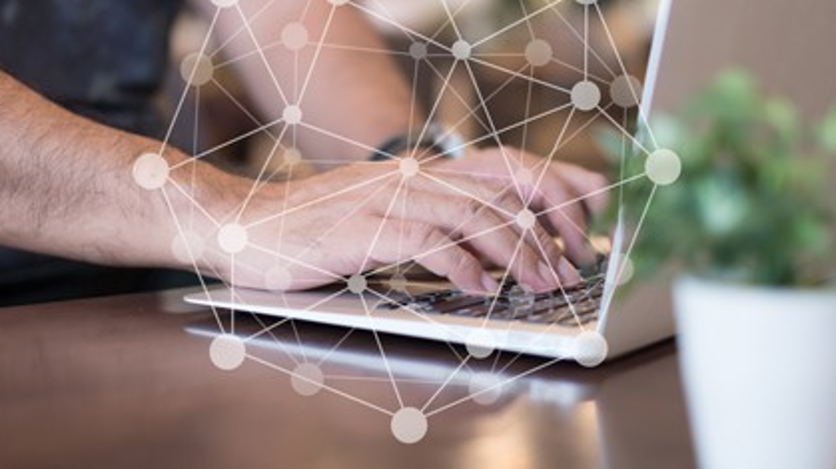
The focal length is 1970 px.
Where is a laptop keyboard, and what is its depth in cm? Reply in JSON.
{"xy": [509, 304], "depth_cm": 98.5}
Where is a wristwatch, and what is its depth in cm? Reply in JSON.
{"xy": [421, 144], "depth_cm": 129.8}
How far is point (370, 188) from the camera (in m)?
1.05
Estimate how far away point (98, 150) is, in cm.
108.9
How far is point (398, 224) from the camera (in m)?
1.00
